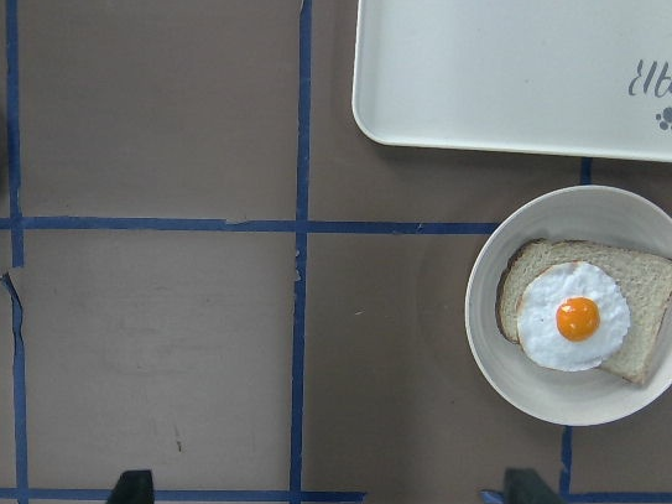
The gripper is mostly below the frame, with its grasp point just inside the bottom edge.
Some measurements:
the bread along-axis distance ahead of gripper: 319 millimetres
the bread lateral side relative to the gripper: right
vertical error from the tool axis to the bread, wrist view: up by 26 millimetres
